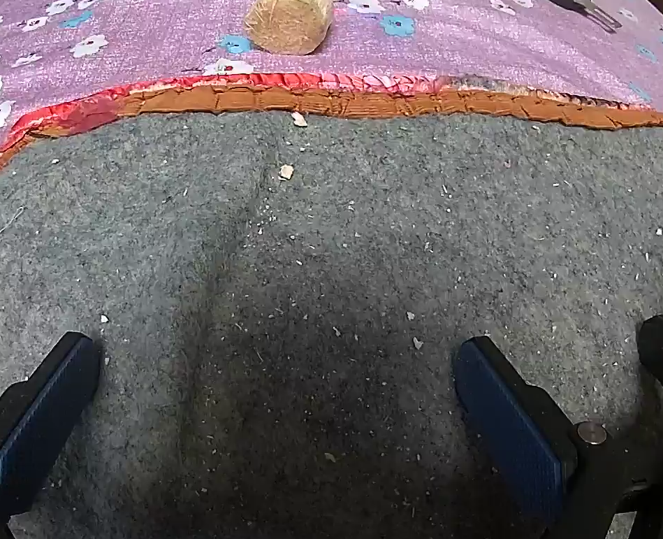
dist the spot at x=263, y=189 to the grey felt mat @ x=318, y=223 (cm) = 2.2
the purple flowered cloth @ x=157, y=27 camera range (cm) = 19.8
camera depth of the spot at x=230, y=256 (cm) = 12.7
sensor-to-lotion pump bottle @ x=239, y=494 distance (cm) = not visible
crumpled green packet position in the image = can't see any crumpled green packet
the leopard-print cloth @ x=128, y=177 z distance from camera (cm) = no leopard-print cloth visible
